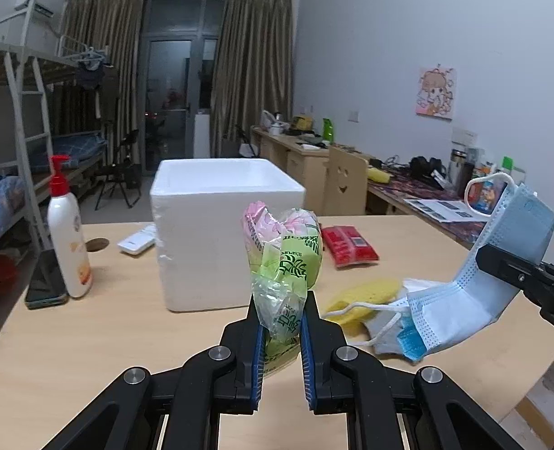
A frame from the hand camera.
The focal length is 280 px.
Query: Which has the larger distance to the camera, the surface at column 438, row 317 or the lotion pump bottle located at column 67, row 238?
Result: lotion pump bottle located at column 67, row 238
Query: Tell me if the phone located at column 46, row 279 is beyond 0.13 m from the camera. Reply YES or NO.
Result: YES
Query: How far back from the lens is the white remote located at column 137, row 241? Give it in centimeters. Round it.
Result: 45
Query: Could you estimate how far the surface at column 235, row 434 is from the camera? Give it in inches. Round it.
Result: 8
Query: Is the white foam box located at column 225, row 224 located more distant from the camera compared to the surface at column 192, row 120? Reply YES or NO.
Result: NO
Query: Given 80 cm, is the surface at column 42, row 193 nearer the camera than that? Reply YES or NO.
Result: NO
